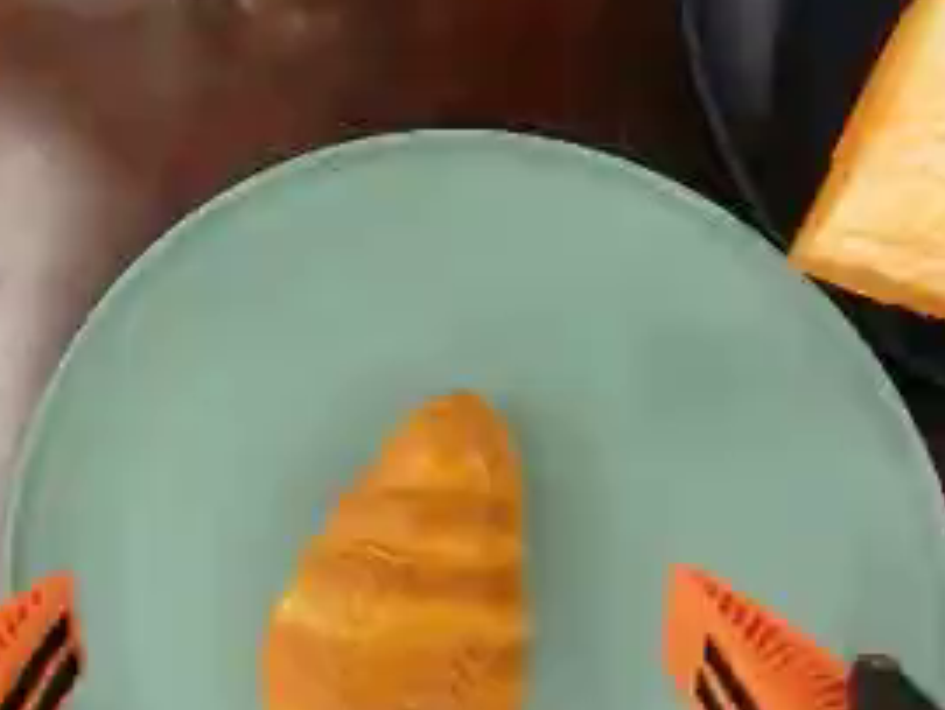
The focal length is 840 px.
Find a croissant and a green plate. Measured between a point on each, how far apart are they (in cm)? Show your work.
Croissant: at (407, 662), depth ≈ 19.9 cm
Green plate: at (691, 316), depth ≈ 20.9 cm
Offset across the image ≈ 11.0 cm
Depth offset = 20.9 - 19.9 = 1.0 cm
Total distance = sqrt(offset across the image^2 + depth offset^2) = sqrt(11.0^2 + 1.0^2) = 11.0 cm
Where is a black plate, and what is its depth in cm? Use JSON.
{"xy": [768, 54], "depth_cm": 21.2}
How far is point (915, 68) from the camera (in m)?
0.177
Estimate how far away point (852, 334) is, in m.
0.193
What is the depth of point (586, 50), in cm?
23.3
